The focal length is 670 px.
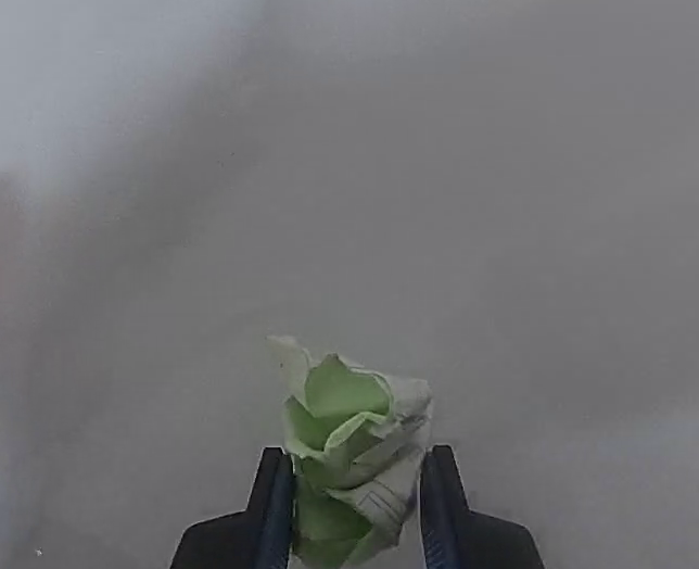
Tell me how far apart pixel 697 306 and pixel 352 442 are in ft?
0.30

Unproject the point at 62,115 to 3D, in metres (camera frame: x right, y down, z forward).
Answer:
(-0.095, -0.056, 0.202)

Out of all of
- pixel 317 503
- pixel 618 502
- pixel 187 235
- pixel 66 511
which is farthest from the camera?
pixel 187 235

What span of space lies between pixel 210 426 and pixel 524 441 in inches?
2.90

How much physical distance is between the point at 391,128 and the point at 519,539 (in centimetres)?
11.8

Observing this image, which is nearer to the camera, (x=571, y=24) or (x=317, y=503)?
(x=317, y=503)

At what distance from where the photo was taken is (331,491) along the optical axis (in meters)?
0.11

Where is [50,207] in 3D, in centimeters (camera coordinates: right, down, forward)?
(-9.2, -2.4, 18.9)

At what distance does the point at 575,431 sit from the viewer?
0.456ft

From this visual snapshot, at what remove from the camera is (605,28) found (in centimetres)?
17.4

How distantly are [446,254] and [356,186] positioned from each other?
0.099 ft

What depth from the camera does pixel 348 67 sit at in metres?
0.18

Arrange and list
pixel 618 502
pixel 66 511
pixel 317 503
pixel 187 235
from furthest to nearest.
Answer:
pixel 187 235 > pixel 66 511 > pixel 618 502 > pixel 317 503

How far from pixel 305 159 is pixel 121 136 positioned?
62 millimetres

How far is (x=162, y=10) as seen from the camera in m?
0.21

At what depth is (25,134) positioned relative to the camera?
203 millimetres

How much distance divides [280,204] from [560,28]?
0.10 m

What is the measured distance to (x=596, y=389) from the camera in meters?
0.14

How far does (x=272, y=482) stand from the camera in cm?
10.7

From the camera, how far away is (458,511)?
3.69 inches

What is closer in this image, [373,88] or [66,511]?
[66,511]

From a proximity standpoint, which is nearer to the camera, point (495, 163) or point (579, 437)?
point (579, 437)

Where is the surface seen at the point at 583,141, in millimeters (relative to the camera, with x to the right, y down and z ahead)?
(60, -37, 163)
